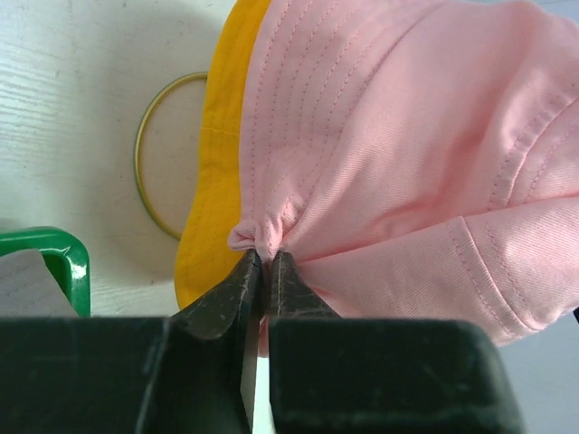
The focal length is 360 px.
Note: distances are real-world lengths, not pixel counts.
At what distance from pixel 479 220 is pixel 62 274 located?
7.34 inches

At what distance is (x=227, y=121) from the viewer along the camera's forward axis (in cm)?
19.0

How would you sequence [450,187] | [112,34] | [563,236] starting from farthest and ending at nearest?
1. [112,34]
2. [450,187]
3. [563,236]

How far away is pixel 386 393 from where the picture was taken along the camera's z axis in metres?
0.030

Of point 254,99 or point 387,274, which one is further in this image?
point 254,99

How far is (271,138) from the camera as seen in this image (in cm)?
16.1

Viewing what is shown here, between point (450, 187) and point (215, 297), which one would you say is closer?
point (215, 297)

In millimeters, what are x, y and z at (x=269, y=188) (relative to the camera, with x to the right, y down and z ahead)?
(-6, -14, 152)

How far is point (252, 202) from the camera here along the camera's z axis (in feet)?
0.519

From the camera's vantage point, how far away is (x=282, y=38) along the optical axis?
0.502 feet

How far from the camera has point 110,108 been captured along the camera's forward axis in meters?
0.234

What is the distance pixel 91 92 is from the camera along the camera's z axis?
22.3 centimetres

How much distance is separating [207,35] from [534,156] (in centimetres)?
24.8

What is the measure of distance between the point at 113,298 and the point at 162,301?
4.3cm

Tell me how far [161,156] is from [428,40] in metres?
0.197

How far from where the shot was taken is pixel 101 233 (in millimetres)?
244

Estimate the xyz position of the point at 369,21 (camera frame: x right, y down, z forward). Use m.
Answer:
(0.037, -0.085, 0.150)
